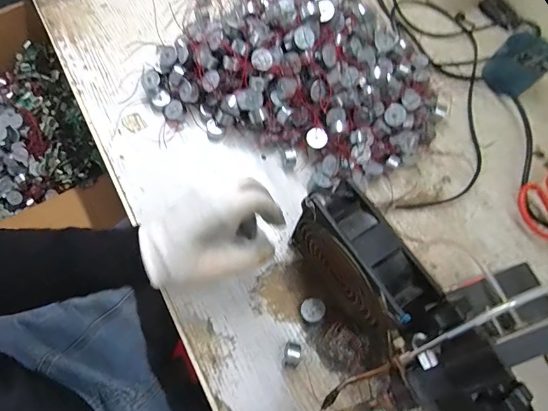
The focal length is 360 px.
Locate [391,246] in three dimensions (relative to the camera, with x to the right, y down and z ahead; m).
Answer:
(0.090, 0.032, 0.289)

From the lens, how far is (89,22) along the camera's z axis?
0.48 m

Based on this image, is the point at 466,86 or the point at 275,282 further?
the point at 466,86

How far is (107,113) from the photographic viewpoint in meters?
0.43

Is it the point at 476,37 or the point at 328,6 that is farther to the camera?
the point at 476,37

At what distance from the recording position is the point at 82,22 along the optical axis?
47.8 centimetres

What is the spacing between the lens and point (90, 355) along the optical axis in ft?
1.35

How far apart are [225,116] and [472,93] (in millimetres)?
333

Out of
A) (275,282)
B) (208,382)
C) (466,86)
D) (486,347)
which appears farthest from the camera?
(466,86)

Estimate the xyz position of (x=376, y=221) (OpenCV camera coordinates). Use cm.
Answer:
(8.2, 1.3, 29.7)

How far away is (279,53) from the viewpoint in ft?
1.38

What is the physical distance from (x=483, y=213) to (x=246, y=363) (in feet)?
1.06

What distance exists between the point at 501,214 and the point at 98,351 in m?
0.51

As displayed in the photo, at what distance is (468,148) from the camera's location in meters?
0.47

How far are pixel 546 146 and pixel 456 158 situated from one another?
0.411 feet

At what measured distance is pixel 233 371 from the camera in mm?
348

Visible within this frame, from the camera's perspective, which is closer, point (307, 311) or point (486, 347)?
point (486, 347)

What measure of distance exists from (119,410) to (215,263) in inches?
9.04

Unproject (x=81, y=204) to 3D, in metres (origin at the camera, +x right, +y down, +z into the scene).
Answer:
(-0.317, -0.001, 0.562)

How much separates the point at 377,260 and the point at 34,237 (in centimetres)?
31.7

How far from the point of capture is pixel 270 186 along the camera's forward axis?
16.92 inches

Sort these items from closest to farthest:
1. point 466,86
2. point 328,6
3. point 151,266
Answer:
1. point 151,266
2. point 328,6
3. point 466,86

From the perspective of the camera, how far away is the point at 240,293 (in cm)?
37.5
